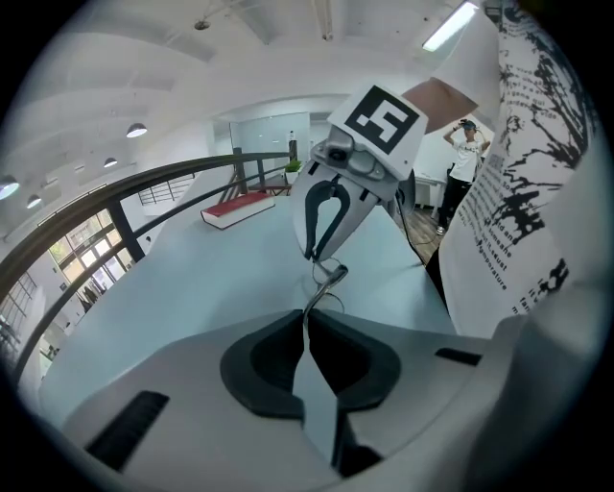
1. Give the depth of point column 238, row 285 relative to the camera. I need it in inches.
Approximately 10.5 inches.
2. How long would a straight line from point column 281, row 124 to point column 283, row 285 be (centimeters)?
Approximately 563.4 centimeters.
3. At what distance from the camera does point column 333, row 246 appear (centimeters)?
Approximately 17.1 centimeters.
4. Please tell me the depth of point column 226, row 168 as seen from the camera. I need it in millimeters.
Approximately 3108 millimeters.
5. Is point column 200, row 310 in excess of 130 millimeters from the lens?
Yes.
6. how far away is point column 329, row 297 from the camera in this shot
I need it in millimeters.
Approximately 244 millimeters.
